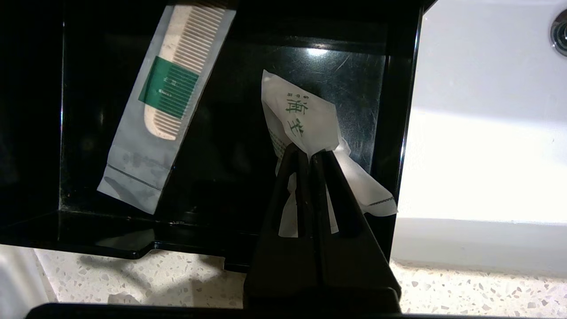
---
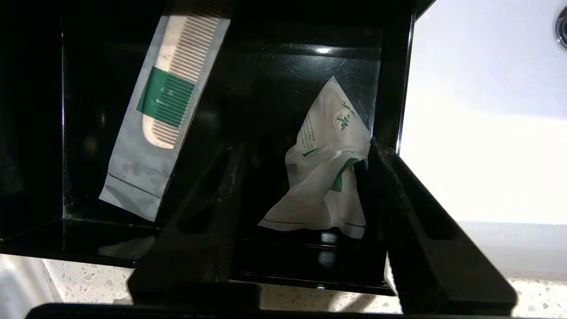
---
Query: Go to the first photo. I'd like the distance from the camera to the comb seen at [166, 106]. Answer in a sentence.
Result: The camera sees the comb seen at [166, 106] at a depth of 17.1 centimetres.
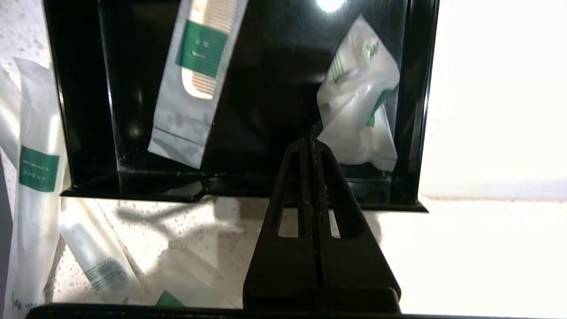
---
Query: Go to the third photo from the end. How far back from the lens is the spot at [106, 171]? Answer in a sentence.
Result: Along the camera's viewing axis, the spot at [106, 171] is 18.0 centimetres out.
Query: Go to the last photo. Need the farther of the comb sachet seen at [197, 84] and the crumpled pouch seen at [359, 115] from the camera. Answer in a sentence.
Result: Between the crumpled pouch seen at [359, 115] and the comb sachet seen at [197, 84], the one that lies farther from the camera is the comb sachet.
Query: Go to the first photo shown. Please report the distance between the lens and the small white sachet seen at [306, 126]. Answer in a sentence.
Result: From the lens, the small white sachet seen at [306, 126] is about 11.9 centimetres away.
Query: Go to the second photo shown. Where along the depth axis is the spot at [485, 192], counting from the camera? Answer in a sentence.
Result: The spot at [485, 192] has a depth from the camera of 30.0 centimetres.
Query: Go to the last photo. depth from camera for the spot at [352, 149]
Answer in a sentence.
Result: Measured from the camera, the spot at [352, 149] is 17.0 centimetres away.
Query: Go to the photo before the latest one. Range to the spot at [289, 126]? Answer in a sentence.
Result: Seen from the camera, the spot at [289, 126] lies at a depth of 17.5 centimetres.
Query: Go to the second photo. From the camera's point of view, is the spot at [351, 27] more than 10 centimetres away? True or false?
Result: true
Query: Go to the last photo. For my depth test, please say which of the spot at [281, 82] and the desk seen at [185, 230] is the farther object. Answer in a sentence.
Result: In terms of distance to the camera, between the spot at [281, 82] and the desk seen at [185, 230] the larger belongs to the desk seen at [185, 230].
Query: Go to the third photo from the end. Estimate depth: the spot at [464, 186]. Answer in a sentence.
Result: From where the picture was taken, the spot at [464, 186] is about 30.4 centimetres away.
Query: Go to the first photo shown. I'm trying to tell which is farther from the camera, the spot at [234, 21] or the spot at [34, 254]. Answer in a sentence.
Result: Of the spot at [234, 21] and the spot at [34, 254], the one sitting further away is the spot at [34, 254].
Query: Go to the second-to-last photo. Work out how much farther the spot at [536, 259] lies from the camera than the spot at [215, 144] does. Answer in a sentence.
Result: Along the optical axis, the spot at [536, 259] lies beyond the spot at [215, 144] by 3.5 centimetres.
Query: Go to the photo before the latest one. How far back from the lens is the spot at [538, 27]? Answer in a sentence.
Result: The picture puts the spot at [538, 27] at a depth of 30.9 centimetres.
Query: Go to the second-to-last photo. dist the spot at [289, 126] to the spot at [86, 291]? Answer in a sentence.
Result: Between the spot at [289, 126] and the spot at [86, 291], the distance is 18.4 centimetres.
